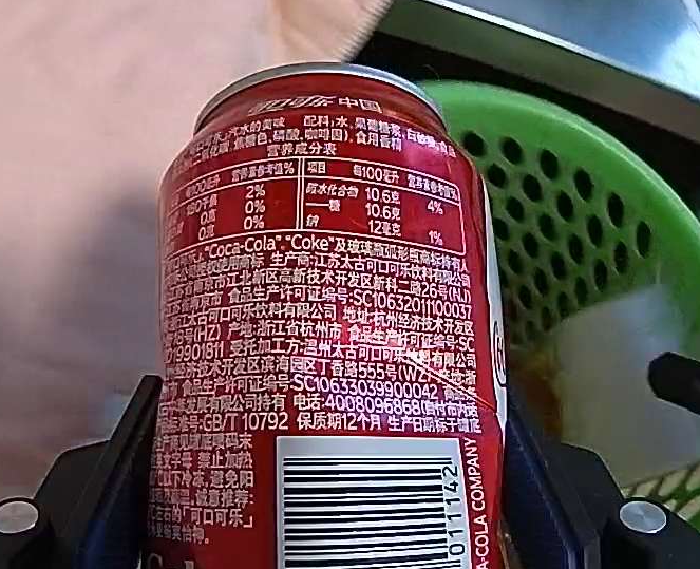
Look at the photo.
The surface at (x=300, y=38) sits 27.8 cm from the camera.
Of the surface at (x=76, y=58) and the surface at (x=197, y=542), the lower depth value goes to the surface at (x=197, y=542).
Looking through the camera, the surface at (x=230, y=510) is about 8.2 cm away.
From the lens, the surface at (x=426, y=568) is about 8.0 cm away.
The range from the camera to the surface at (x=333, y=415) is 8.4 cm.
The distance from the camera to the surface at (x=13, y=520) comes out to 7.4 cm.
The estimated distance from the surface at (x=76, y=58) to the surface at (x=300, y=38) is 10.6 cm.
